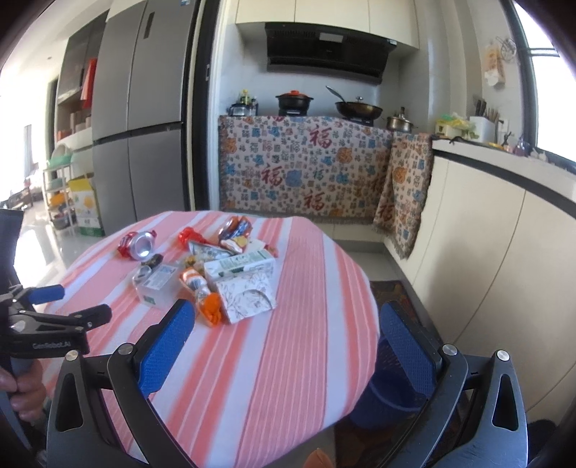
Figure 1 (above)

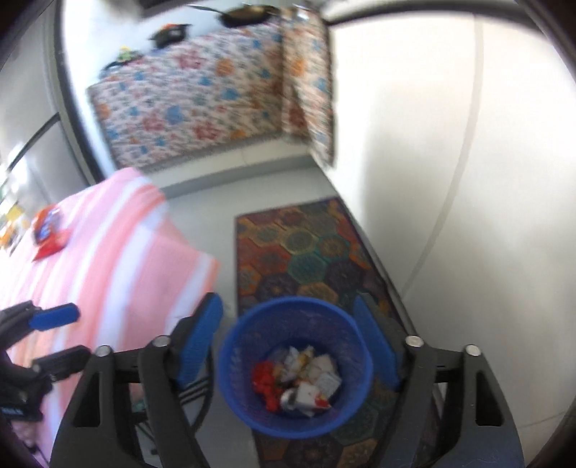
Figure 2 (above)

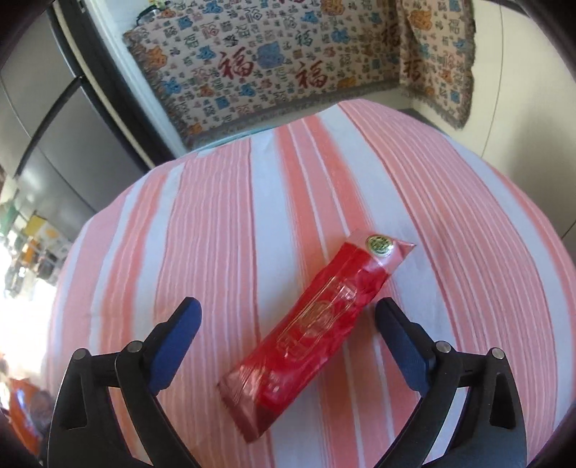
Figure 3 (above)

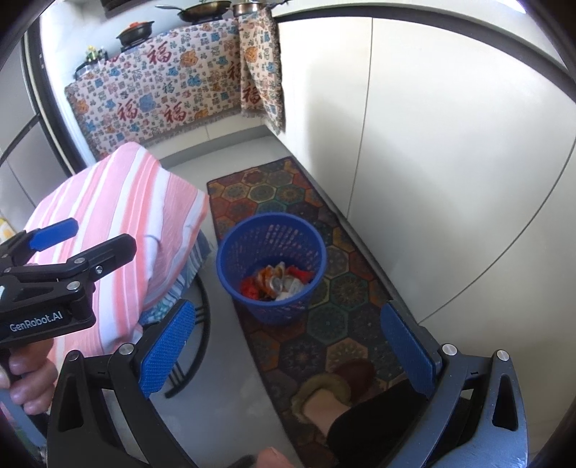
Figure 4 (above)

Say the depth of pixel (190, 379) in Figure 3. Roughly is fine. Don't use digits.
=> ten centimetres
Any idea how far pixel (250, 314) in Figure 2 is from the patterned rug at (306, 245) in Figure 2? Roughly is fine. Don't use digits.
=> forty-seven centimetres
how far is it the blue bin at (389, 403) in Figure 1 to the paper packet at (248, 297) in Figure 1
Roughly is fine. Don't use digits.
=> thirty-nine centimetres
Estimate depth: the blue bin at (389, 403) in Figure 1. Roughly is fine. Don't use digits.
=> thirty-four centimetres
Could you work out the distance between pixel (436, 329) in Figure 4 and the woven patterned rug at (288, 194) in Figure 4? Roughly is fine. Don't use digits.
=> seventy-nine centimetres
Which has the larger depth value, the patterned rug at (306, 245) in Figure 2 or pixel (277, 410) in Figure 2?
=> the patterned rug at (306, 245) in Figure 2
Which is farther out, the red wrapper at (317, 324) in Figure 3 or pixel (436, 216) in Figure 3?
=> pixel (436, 216) in Figure 3
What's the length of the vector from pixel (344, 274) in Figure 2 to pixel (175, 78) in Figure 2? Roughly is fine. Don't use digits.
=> one hundred four centimetres
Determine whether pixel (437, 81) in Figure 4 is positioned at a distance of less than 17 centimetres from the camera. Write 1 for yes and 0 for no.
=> 0
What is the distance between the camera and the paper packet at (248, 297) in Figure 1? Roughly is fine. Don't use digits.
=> thirty-two centimetres
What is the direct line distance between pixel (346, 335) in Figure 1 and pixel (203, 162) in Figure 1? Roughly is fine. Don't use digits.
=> one hundred eleven centimetres
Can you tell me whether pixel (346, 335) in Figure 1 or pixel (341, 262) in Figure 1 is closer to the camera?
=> pixel (346, 335) in Figure 1
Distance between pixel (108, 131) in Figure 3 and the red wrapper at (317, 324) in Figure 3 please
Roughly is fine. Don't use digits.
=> ninety-six centimetres
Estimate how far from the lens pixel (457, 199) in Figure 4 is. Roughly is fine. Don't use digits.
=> twenty-nine centimetres
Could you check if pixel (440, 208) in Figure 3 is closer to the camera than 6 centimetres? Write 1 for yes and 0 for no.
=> 0
